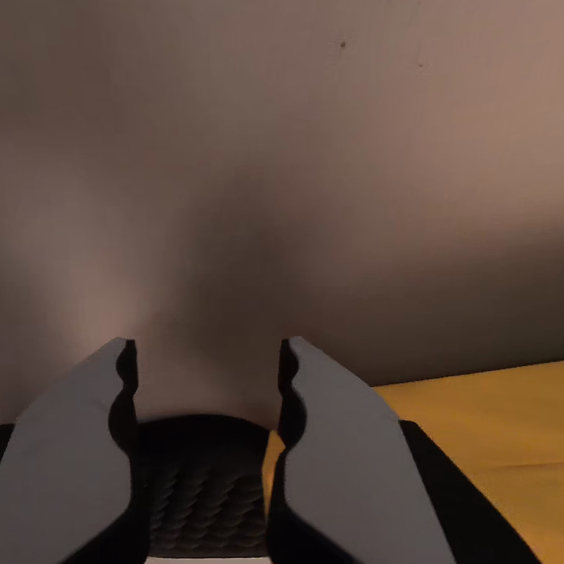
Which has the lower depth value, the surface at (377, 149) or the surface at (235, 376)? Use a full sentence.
The surface at (377, 149) and the surface at (235, 376) differ in depth, and the closer of them is the surface at (377, 149).
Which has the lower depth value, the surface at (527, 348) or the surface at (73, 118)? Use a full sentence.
The surface at (527, 348) and the surface at (73, 118) differ in depth, and the closer of them is the surface at (73, 118).
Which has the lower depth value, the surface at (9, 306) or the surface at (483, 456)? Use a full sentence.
The surface at (9, 306) and the surface at (483, 456) differ in depth, and the closer of them is the surface at (483, 456).
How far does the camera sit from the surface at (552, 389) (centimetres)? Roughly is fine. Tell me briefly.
The surface at (552, 389) sits 16 cm from the camera.
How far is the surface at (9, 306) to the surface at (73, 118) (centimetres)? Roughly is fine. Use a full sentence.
The Euclidean distance from the surface at (9, 306) to the surface at (73, 118) measures 10 cm.
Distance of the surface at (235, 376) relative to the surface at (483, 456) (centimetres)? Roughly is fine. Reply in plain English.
Straight-line distance, the surface at (483, 456) to the surface at (235, 376): 11 cm.
